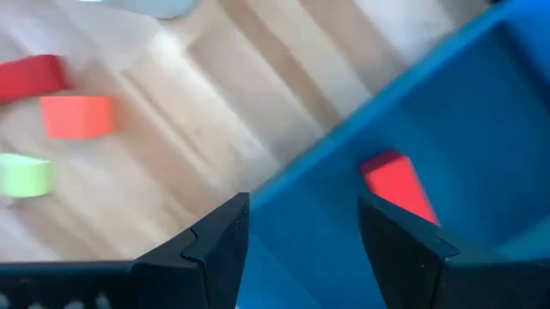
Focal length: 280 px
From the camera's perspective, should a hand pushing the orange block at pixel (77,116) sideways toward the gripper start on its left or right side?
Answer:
left
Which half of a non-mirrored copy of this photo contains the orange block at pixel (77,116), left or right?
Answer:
left
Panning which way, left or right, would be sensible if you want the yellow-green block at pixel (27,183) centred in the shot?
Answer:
left
